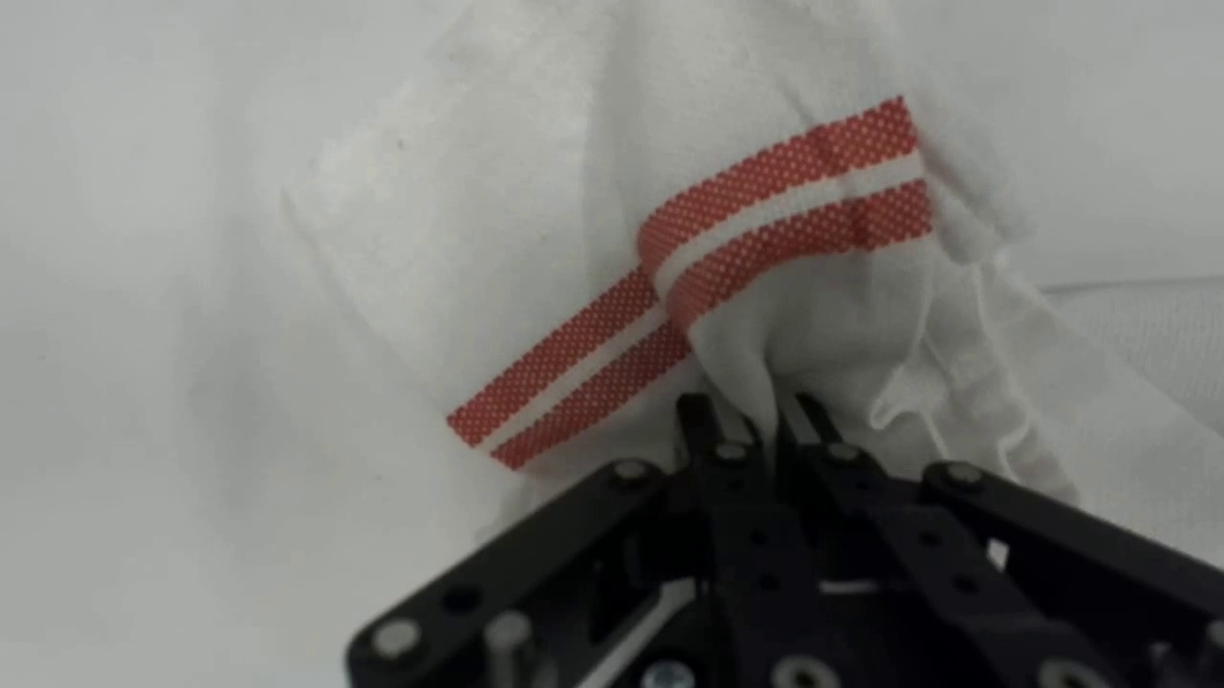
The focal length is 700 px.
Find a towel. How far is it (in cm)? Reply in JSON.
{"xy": [665, 202], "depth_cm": 16.5}
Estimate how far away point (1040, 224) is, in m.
0.160
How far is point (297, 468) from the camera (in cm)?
20.6
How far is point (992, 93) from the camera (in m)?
0.154
